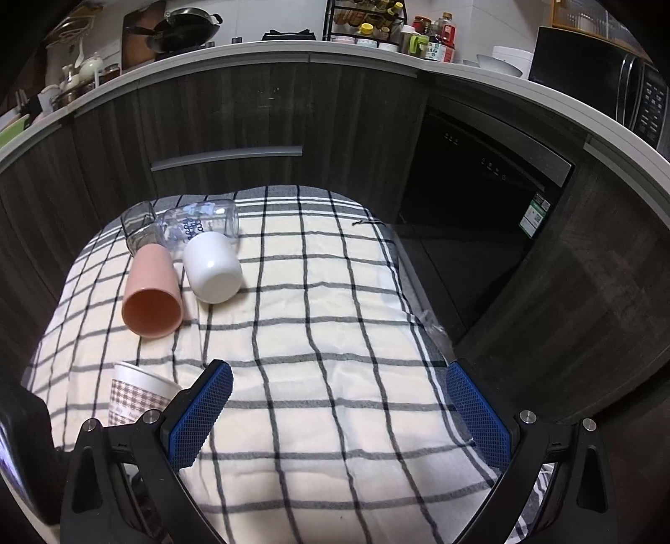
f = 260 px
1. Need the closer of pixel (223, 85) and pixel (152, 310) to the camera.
Pixel (152, 310)
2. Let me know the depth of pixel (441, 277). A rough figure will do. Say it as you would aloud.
Seventy-six centimetres
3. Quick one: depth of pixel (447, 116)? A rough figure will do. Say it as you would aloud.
Fifty-eight centimetres
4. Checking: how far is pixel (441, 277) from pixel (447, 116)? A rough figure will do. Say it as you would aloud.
Fifty centimetres
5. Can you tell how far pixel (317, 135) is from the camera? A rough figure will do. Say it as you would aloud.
Seventy-seven centimetres
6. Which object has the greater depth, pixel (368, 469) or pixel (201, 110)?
Pixel (201, 110)
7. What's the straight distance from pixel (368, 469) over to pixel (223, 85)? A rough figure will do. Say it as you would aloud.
Ninety-six centimetres
